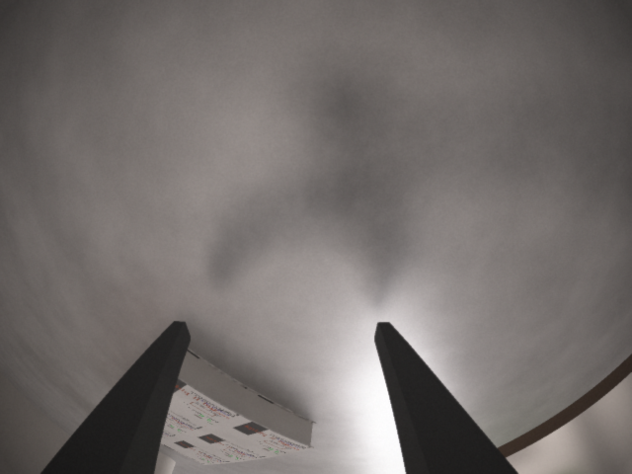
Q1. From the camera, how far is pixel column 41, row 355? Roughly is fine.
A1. About 8 inches.

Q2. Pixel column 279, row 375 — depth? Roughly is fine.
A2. About 6 inches.

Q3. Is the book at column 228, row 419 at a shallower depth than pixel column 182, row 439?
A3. Yes.

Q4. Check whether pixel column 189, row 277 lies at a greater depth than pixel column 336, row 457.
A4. No.

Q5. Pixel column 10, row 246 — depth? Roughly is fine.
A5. About 5 inches.

